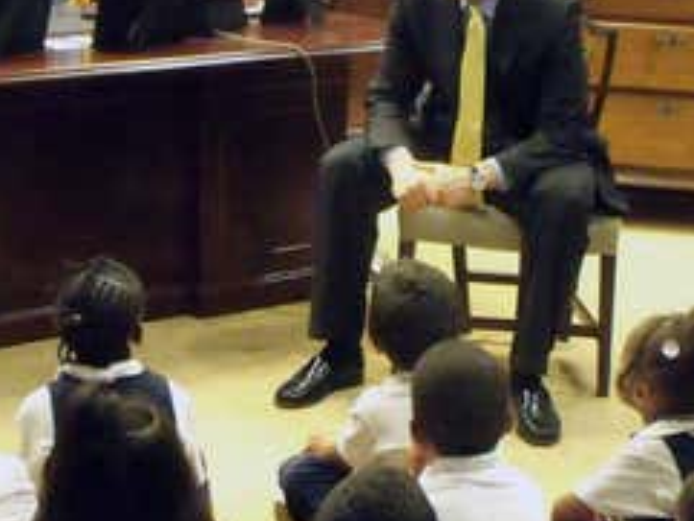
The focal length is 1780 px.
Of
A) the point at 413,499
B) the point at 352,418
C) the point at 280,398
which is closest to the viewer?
the point at 413,499

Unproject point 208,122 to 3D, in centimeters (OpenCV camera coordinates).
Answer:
(-36, -36, 471)

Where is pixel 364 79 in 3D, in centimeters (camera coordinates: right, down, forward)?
(7, -70, 690)

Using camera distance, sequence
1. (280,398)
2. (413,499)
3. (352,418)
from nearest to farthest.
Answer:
(413,499) < (352,418) < (280,398)

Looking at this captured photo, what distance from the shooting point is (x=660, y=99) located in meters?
5.95

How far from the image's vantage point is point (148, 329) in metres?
4.74

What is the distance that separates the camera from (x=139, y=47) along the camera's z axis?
4676 millimetres

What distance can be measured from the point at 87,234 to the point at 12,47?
0.52m

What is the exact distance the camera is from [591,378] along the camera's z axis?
4.49 m

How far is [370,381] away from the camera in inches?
174

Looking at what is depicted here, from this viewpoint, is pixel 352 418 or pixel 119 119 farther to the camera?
pixel 119 119

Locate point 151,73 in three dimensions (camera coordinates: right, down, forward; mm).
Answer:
(-498, -476, 4570)

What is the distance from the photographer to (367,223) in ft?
14.2

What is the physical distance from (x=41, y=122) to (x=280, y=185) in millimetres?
706

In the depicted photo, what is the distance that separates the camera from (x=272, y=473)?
3.82 metres

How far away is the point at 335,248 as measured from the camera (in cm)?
432

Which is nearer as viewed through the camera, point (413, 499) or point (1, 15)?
point (413, 499)

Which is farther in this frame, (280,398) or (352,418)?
(280,398)

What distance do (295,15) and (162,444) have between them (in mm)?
2908

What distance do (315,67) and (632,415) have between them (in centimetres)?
131

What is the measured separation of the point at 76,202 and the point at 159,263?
309mm

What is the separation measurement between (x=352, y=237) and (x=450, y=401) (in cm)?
172

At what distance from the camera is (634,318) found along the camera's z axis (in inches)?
195
